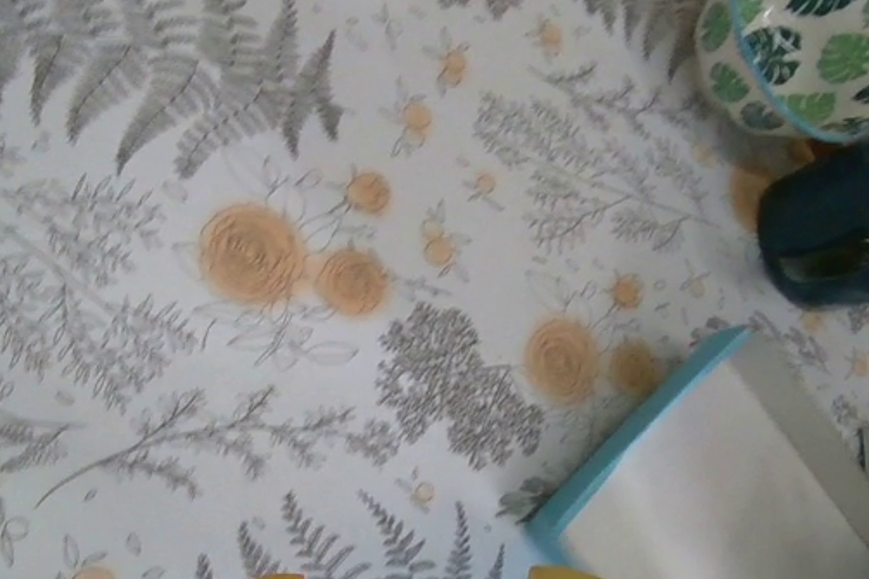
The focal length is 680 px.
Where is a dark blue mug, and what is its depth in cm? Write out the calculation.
Position in the image: (856, 230)
Edge pixels: (856, 144), (856, 303)
Span in pixels = 303 − 144 = 159 px
Physical span ≈ 8.0 cm
Depth = focal length × physical span ÷ span in pixels = 680 × 8.0 ÷ 159 = 34.2 cm
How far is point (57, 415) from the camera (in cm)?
22.5
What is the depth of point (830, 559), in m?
0.36
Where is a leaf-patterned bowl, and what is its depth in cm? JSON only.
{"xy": [793, 35], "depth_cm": 38.3}
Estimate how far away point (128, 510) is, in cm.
23.0
